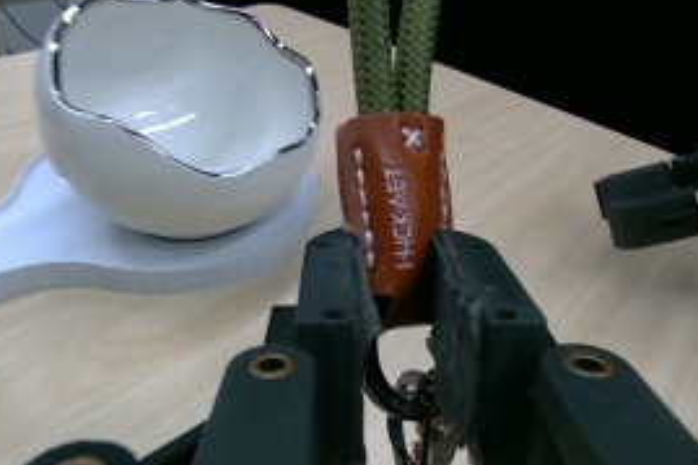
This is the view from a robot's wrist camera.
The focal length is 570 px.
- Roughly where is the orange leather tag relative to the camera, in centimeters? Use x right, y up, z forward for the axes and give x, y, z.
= [0.6, 1.4, 9.1]
